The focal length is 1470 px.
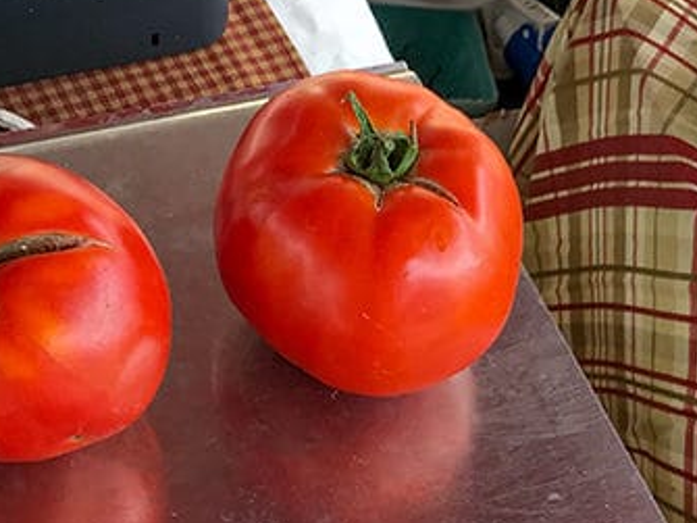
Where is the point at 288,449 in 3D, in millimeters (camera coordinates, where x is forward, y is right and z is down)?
(679, -28, 87)

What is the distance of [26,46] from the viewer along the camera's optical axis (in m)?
1.02

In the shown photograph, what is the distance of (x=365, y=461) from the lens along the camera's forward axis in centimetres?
68

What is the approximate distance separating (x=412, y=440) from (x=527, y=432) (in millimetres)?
58

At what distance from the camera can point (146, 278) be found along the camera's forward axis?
2.02 ft

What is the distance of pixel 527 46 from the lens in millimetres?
2026

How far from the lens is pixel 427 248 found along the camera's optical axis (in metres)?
0.61

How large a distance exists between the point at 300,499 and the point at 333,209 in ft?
0.45

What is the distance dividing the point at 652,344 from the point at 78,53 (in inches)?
18.5

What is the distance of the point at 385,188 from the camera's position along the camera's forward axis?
2.05 feet

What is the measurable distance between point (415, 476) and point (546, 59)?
2.38 ft

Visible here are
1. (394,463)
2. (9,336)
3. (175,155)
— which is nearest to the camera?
(9,336)

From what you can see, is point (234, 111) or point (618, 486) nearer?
point (618, 486)

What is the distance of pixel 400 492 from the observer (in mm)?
666

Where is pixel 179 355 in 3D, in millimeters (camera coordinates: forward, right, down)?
(713, -82, 46)

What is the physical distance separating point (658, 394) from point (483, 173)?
0.50 m

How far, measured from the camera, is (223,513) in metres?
0.65

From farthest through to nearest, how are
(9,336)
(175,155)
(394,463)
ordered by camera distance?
(175,155)
(394,463)
(9,336)

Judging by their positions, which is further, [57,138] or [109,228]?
[57,138]

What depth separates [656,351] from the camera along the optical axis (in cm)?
110

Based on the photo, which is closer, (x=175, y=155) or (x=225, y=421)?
(x=225, y=421)

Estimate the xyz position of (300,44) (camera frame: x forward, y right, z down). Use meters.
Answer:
(1.22, -0.04, -0.18)

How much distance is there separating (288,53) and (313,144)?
1.71 ft
